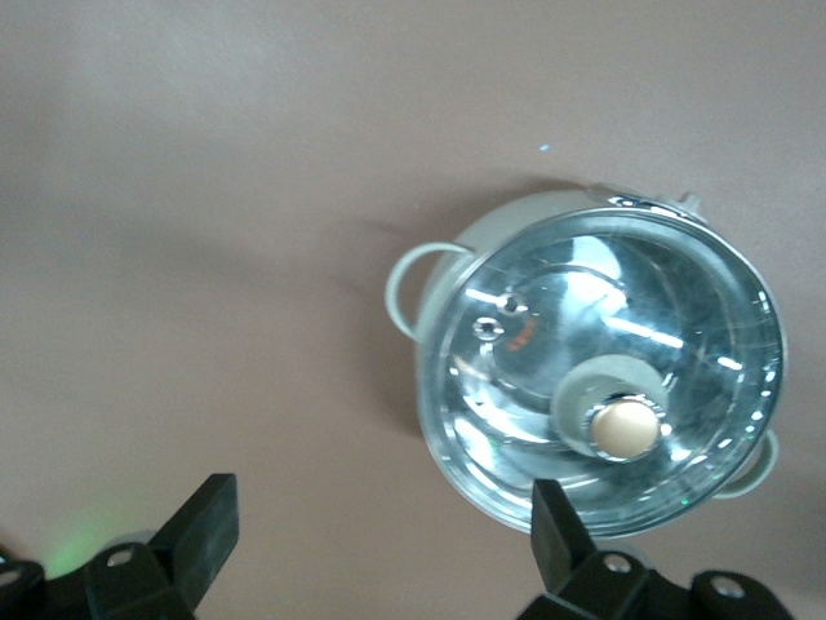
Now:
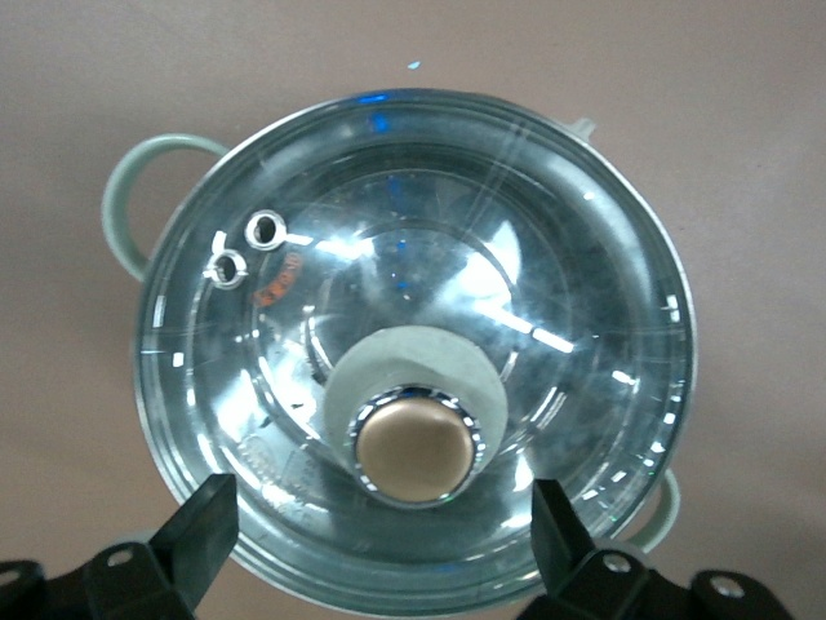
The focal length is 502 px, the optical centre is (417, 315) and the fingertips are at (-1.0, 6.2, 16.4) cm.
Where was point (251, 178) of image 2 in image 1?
[492, 270]
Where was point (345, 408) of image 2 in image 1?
[575, 409]
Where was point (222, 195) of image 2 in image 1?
[477, 284]
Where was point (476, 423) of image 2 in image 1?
[659, 409]
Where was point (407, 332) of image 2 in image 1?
[604, 358]
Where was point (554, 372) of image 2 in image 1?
[670, 363]
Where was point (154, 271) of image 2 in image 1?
[436, 337]
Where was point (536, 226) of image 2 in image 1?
[650, 264]
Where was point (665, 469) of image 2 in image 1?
[766, 430]
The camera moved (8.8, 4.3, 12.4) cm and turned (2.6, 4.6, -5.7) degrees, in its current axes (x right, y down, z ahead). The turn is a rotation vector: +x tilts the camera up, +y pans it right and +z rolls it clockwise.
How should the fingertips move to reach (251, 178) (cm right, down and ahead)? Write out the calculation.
In image 1: (492, 270)
Lens distortion: small
Without the rotation = (492, 270) rotated by (-2.6, -4.6, 5.7) degrees = (454, 299)
Parallax in x = 454 - 251 = 203 px
Pixels from centre = 454 - 417 = 37 px
Depth = (focal length * move right - pixels from centre * move ahead) / parallax = (502 * 8.8 - 37 * 12.4) / 203 = (4417.6 - 458.8) / 203 = 3958.8 / 203 = 19.5 cm
Right of the camera = (x - centre x) * depth / focal length = (251 - 417) * 19.5 / 502 = -6.4 cm
Down from the camera = (y - centre y) * depth / focal length = (178 - 315) * 19.5 / 502 = -5.3 cm
From the fingertips = (right, down, depth) - fingertips = (-6.4, -5.3, 19.5) - (-1.0, 6.2, 16.4) = (-5.4, -11.5, 3.1) cm
Between the fingers? no
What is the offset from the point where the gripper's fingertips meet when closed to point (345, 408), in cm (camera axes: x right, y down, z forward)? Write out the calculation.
In image 1: (575, 409)
Lens distortion: small
Without the rotation = (575, 409) rotated by (-2.6, -4.6, 5.7) degrees = (522, 444)
Parallax in x = 522 - 345 = 177 px
Pixels from centre = 522 - 417 = 105 px
Depth = (focal length * move right - pixels from centre * move ahead) / parallax = (502 * 8.8 - 105 * 12.4) / 177 = (4417.6 - 1302) / 177 = 3115.6 / 177 = 17.6 cm
Right of the camera = (x - centre x) * depth / focal length = (345 - 417) * 17.6 / 502 = -2.5 cm
Down from the camera = (y - centre y) * depth / focal length = (408 - 315) * 17.6 / 502 = 3.3 cm
From the fingertips = (right, down, depth) - fingertips = (-2.5, 3.3, 17.6) - (-1.0, 6.2, 16.4) = (-1.5, -2.9, 1.2) cm
Between the fingers? no
